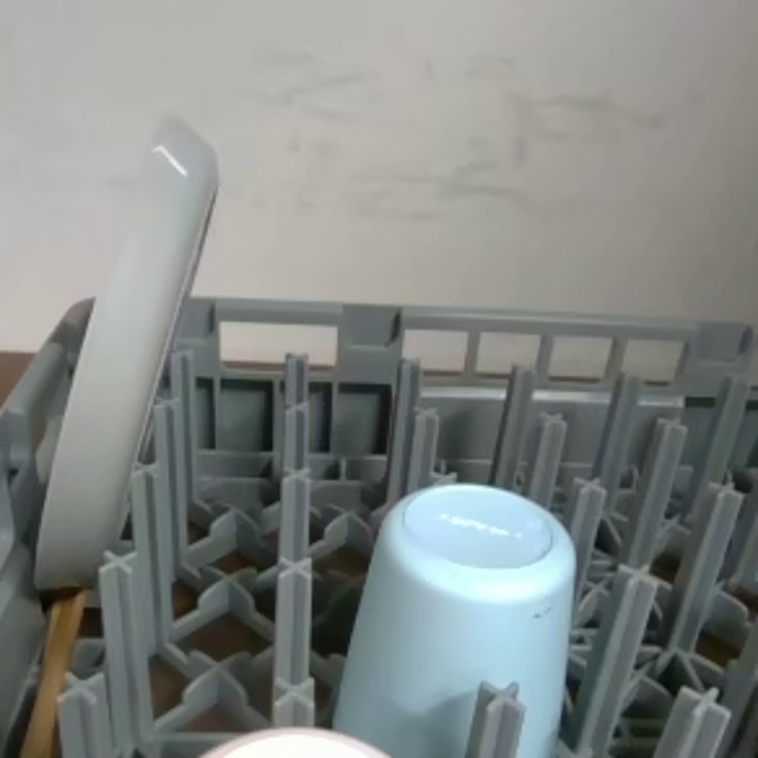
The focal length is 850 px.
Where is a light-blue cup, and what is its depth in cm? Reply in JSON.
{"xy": [465, 606], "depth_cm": 22.8}
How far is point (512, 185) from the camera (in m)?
0.576
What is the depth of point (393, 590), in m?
0.240
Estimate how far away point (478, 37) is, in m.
0.531
